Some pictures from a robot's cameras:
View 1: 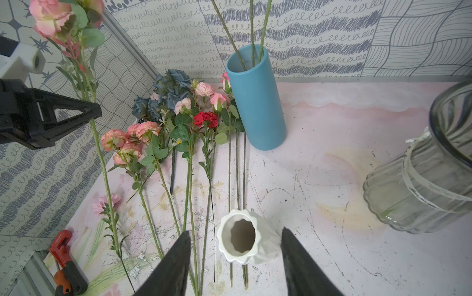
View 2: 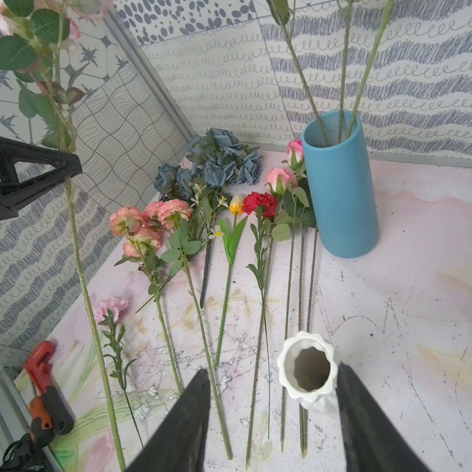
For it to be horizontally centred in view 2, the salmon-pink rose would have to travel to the right.
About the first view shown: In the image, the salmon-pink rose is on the left.
